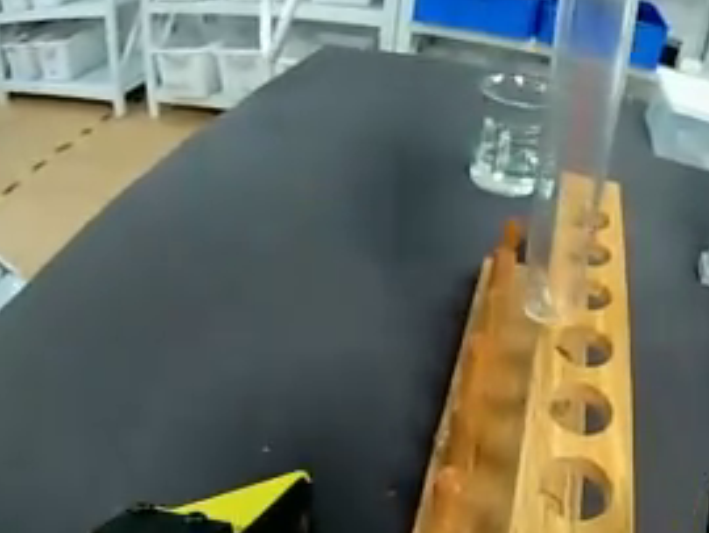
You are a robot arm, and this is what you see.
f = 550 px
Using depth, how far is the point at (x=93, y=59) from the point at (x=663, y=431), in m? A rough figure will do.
Around 3.20 m, point to point.
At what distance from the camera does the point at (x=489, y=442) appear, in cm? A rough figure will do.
The camera is 23 cm from the point at (x=489, y=442).
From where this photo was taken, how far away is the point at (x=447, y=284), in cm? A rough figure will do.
It's roughly 34 cm from the lens.
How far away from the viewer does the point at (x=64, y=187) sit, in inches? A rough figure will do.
Depth: 78 in.
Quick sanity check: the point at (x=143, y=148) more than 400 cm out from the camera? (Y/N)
N
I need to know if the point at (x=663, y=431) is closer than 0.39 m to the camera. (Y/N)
Y
